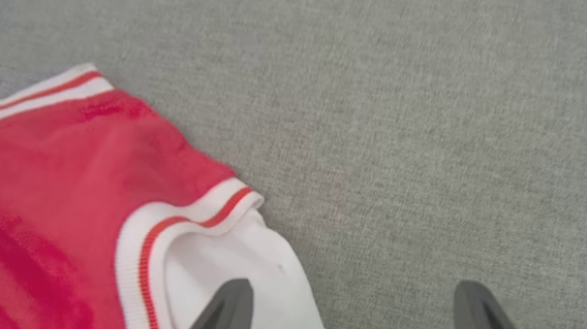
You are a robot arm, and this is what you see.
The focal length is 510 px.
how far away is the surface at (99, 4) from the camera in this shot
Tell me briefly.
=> The surface at (99, 4) lies at roughly 266 millimeters from the camera.
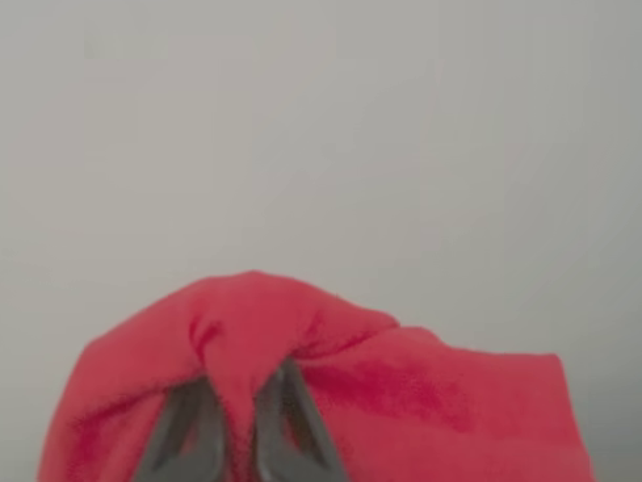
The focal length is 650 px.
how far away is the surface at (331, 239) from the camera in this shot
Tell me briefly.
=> The surface at (331, 239) lies at roughly 542 millimeters from the camera.
